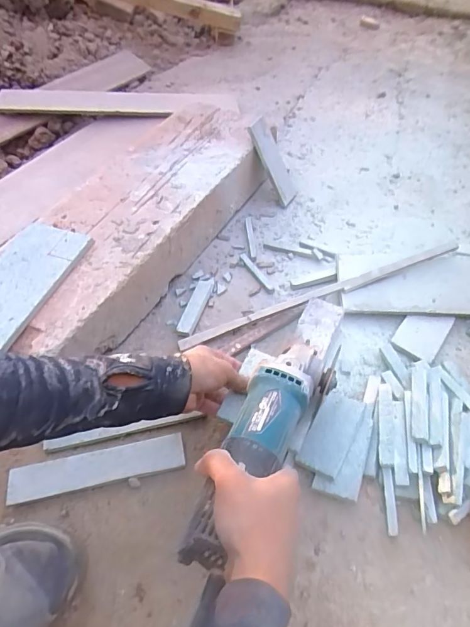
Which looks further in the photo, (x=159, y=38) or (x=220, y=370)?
(x=159, y=38)

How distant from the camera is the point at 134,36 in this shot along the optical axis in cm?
125.9

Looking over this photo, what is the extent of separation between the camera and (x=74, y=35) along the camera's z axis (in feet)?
3.683

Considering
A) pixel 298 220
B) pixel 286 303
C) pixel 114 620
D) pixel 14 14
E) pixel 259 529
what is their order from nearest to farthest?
1. pixel 259 529
2. pixel 114 620
3. pixel 286 303
4. pixel 298 220
5. pixel 14 14

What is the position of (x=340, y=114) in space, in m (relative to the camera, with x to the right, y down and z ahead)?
(0.257, -0.486, 1.021)

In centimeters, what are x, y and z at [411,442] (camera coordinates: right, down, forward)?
(19.9, 14.5, 47.0)

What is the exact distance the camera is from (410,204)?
2.599 ft

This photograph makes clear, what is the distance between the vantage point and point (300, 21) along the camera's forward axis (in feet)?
4.590

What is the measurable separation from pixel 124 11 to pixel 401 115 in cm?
86.2

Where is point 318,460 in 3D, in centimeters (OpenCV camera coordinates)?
(9.5, 16.6, 47.3)

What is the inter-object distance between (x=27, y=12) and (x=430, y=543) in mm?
1534

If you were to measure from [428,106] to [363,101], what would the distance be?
0.157 meters

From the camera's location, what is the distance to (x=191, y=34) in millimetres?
1367

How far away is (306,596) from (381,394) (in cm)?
23.5

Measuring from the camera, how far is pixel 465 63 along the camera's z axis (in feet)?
3.903

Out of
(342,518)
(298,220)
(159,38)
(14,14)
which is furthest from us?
(159,38)

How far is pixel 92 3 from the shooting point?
1.211m

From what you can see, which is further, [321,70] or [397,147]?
[321,70]

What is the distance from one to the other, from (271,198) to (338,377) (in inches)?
15.58

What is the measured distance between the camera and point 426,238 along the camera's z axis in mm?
726

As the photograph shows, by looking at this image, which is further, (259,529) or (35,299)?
(35,299)

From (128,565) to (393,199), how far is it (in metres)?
0.736

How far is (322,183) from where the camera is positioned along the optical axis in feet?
2.722
